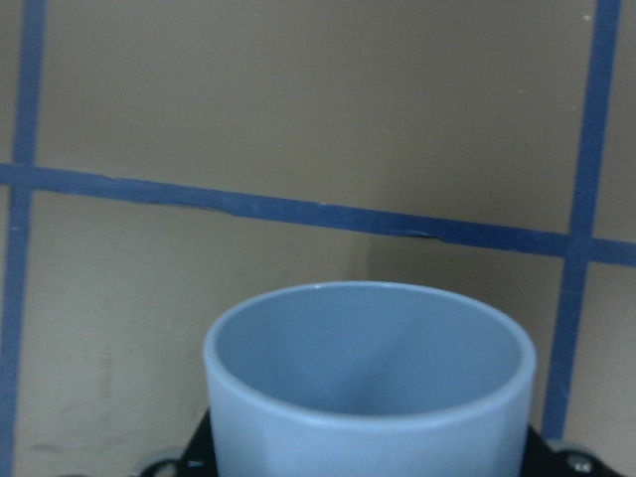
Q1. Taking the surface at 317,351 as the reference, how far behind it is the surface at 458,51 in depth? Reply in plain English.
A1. The surface at 458,51 is 33 millimeters farther back.

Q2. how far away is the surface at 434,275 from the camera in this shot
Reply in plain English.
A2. Close to 196 millimeters.

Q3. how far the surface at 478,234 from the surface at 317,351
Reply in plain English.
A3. My estimate is 87 millimeters.

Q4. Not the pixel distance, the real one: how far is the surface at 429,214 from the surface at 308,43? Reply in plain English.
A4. Around 87 millimeters.

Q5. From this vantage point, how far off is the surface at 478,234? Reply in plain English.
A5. Roughly 194 millimeters.

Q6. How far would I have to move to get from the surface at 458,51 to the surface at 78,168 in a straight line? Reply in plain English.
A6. Roughly 168 millimeters.

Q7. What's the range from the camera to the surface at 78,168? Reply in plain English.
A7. The camera is 197 millimeters from the surface at 78,168.

